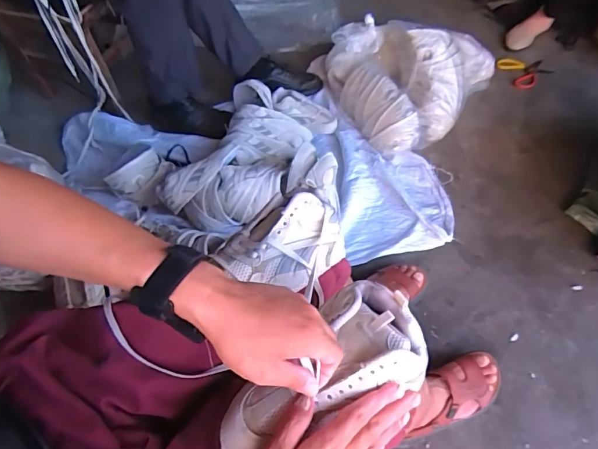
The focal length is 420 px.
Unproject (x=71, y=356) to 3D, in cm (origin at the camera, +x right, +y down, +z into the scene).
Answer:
(-22.8, 13.3, 43.4)

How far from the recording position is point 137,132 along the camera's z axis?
1148mm

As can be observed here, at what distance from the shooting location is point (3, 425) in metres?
0.372

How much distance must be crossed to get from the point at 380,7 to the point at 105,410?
5.116 feet

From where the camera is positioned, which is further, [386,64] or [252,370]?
[386,64]

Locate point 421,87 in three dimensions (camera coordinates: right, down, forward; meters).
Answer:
(0.320, -0.357, 1.100)

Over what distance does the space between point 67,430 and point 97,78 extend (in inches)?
38.61

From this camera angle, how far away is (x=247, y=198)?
941mm

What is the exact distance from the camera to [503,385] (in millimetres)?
827

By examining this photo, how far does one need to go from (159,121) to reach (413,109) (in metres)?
0.668

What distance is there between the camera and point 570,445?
0.763 metres

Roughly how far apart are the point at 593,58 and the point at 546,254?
82.6cm

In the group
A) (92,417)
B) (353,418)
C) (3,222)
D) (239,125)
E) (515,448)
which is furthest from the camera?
(239,125)

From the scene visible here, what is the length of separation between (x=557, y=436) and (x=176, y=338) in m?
0.746

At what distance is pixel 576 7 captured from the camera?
130.3cm

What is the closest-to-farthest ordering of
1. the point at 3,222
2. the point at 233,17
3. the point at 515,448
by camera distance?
1. the point at 3,222
2. the point at 515,448
3. the point at 233,17

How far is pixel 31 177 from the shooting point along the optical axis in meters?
0.337

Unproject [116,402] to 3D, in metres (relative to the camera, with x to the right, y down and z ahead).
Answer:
(-0.178, 0.174, 0.419)

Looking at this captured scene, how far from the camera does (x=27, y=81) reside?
47.53 inches

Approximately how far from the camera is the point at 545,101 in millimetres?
1242

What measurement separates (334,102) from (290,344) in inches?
39.99

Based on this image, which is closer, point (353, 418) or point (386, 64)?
point (353, 418)

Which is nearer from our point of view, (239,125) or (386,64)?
(239,125)
